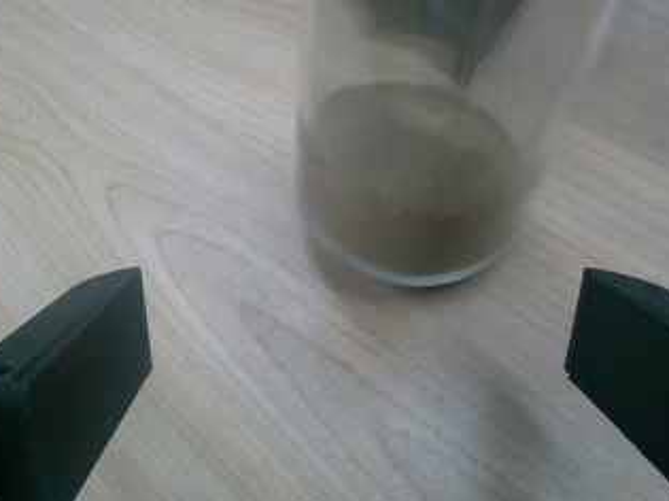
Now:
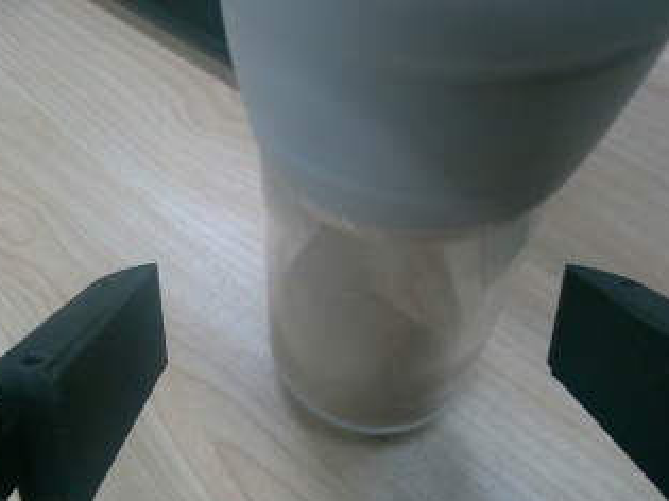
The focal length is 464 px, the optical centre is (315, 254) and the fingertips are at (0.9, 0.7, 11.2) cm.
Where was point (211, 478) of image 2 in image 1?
[235, 343]
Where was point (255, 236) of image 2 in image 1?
[275, 108]
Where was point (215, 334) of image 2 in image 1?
[234, 202]
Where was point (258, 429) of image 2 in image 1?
[285, 294]
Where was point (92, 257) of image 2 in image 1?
[95, 133]
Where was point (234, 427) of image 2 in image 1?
[258, 292]
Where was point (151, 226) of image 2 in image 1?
[159, 101]
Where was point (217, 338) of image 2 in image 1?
[236, 206]
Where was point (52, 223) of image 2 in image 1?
[50, 102]
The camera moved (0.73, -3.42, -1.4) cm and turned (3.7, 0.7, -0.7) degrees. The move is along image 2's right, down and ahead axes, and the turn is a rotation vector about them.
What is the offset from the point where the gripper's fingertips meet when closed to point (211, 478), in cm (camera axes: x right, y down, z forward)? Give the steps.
In image 1: (235, 343)
Lens distortion: small
Corrected for the turn = (235, 343) rotated by (-3.7, -0.7, 0.7) degrees = (227, 374)
Disparity in y = 374 − 478 = -104 px
Pixels from centre = 374 − 254 = 120 px
Depth = (focal length × move down − pixels from centre × move ahead) ÷ disparity = (464 × (-3.42) − 120 × (-1.4)) ÷ (-104) = (-1586.88 − (-168)) ÷ (-104) = -1418.88 ÷ (-104) = 13.6 cm
Right of the camera = (x − centre x) × depth ÷ focal length = (211 − 315) × 13.6 ÷ 464 = -3.0 cm
Down from the camera = (y − centre y) × depth ÷ focal length = (478 − 254) × 13.6 ÷ 464 = 6.6 cm
Offset = (right, down, depth) − fingertips = (-3.0, 6.6, 13.6) − (0.9, 0.7, 11.2) = (-3.9, 5.9, 2.4) cm
Between the fingers? no
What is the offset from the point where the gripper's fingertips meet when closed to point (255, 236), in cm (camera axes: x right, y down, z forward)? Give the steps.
In image 1: (275, 108)
Lens distortion: small
Corrected for the turn = (275, 108) rotated by (-3.7, -0.7, 0.7) degrees = (272, 140)
Disparity in y = 140 − 236 = -96 px
Pixels from centre = 140 − 254 = -114 px
Depth = (focal length × move down − pixels from centre × move ahead) ÷ disparity = (464 × (-3.42) − (-114) × (-1.4)) ÷ (-96) = (-1586.88 − 159.6) ÷ (-96) = -1746.48 ÷ (-96) = 18.2 cm
Right of the camera = (x − centre x) × depth ÷ focal length = (255 − 315) × 18.2 ÷ 464 = -2.4 cm
Down from the camera = (y − centre y) × depth ÷ focal length = (236 − 254) × 18.2 ÷ 464 = -0.7 cm
Offset = (right, down, depth) − fingertips = (-2.4, -0.7, 18.2) − (0.9, 0.7, 11.2) = (-3.3, -1.4, 7.0) cm
Between the fingers? no
